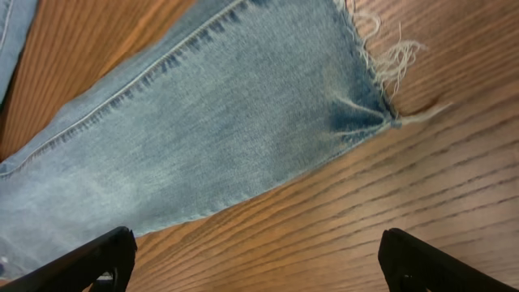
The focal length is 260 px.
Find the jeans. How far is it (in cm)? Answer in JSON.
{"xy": [247, 100], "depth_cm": 19.3}
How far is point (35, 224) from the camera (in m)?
0.44
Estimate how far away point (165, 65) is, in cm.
21.3
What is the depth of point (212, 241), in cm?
26.6
